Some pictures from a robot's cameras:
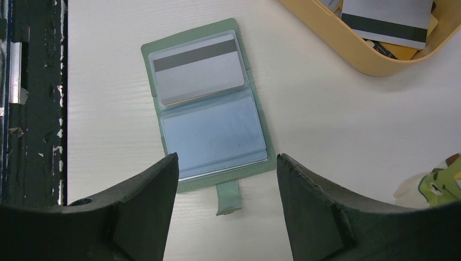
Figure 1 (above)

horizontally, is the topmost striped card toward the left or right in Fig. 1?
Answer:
right
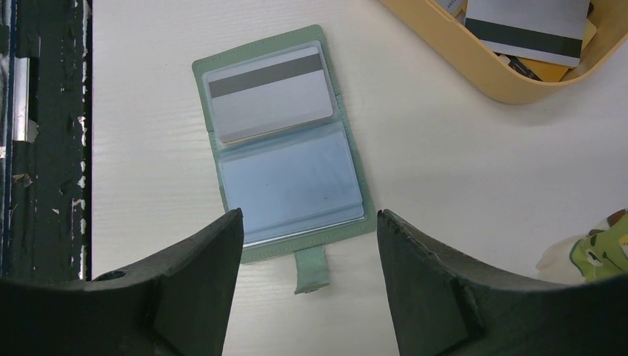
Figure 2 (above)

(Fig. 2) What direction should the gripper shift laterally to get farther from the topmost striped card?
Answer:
left
